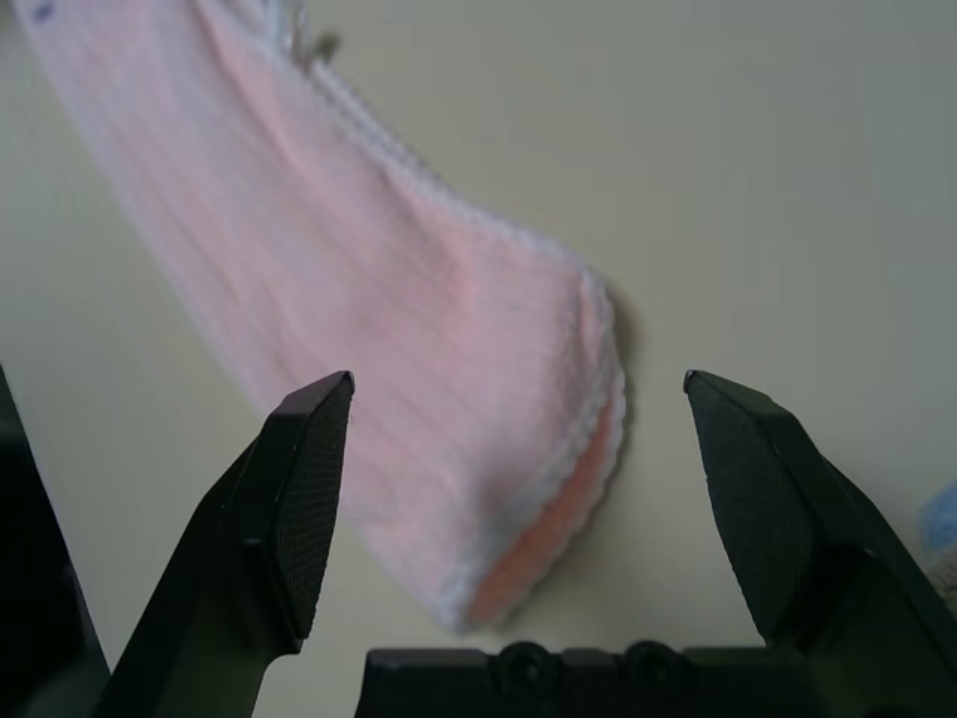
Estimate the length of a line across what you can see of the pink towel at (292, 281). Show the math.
Real span: about 13.2 cm
Edge pixels: (211, 346), (429, 173)
Span in pixels = sqrt((429 - 211)^2 + (346 - 173)^2) = 278 px
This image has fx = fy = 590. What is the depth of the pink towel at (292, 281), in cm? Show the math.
Distance from the camera = focal length * real span / span in pixels = 590 * 13.2 / 278 = 28.0 cm
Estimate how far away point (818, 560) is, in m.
0.078
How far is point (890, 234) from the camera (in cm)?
20.7
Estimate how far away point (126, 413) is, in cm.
28.0
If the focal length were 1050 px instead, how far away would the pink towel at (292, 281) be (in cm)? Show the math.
Distance from the camera = focal length * real span / span in pixels = 1050 * 13.2 / 278 = 49.9 cm
